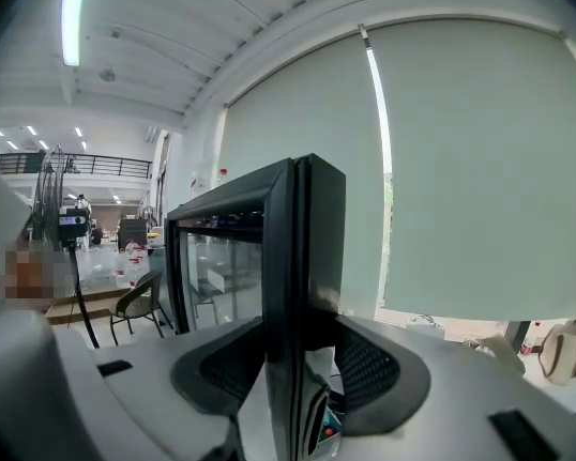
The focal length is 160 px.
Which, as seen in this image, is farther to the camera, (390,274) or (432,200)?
(390,274)

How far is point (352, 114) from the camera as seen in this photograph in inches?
32.54

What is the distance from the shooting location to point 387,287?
71.6 cm

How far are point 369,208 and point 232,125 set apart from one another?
1.790 meters

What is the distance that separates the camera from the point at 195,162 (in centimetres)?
182.3

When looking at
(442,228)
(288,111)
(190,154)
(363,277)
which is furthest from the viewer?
(190,154)

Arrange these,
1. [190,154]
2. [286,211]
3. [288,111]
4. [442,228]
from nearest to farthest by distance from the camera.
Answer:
[286,211] → [442,228] → [288,111] → [190,154]

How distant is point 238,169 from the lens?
1575mm

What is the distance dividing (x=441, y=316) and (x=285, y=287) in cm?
93.9

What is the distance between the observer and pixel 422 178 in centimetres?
61.1

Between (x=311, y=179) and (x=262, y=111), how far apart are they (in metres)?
1.705

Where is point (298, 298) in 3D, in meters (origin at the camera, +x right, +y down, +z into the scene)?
(0.005, 0.035, 0.079)

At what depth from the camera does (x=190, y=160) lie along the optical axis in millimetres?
1974

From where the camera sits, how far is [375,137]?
29.61 inches

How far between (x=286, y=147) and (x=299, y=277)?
126.3cm

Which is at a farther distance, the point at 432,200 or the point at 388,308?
the point at 388,308

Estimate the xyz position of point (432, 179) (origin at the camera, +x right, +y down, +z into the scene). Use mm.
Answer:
(667, -253, 581)

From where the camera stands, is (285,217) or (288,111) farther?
(288,111)

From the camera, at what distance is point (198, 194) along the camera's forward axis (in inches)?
23.14

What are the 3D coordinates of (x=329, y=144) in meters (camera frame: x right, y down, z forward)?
(0.250, -0.540, 0.935)

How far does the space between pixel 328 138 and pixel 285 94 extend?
69.0 centimetres

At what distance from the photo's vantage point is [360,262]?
0.819 m

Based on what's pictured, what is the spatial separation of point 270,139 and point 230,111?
1044 mm
